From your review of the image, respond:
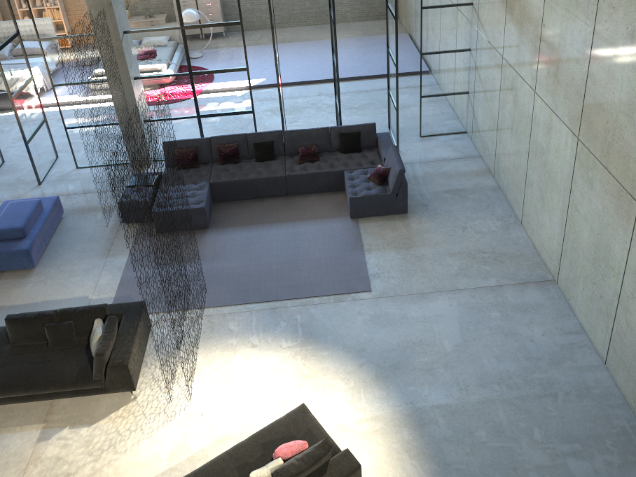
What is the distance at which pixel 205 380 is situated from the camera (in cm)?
775

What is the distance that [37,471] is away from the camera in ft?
22.9

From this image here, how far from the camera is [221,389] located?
763cm

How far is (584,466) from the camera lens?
6504 mm

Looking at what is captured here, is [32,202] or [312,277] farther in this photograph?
[32,202]

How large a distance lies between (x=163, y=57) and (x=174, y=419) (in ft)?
21.3

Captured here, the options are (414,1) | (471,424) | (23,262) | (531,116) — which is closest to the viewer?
(471,424)

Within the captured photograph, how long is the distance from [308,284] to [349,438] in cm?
249

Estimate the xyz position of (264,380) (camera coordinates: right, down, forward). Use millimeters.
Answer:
(-631, 1659, 7681)

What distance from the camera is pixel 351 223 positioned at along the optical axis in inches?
394

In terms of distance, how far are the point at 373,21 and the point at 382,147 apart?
926 centimetres

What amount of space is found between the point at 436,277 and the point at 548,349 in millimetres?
1810

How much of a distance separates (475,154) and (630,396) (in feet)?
18.5

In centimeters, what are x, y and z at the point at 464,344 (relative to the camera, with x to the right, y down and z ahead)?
(182, 129, 787)

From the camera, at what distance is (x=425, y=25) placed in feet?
35.5

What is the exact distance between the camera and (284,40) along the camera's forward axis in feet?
57.4

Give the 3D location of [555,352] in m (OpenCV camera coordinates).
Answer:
(2.87, 1.36, 7.65)

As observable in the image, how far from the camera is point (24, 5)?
17.3 metres

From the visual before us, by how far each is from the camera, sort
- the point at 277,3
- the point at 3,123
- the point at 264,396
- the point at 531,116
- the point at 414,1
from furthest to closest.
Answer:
the point at 277,3, the point at 414,1, the point at 3,123, the point at 531,116, the point at 264,396

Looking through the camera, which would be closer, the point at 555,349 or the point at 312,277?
the point at 555,349

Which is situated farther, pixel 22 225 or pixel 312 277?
pixel 22 225

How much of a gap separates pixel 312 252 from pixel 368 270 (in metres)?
0.96

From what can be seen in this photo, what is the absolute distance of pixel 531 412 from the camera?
7041 mm
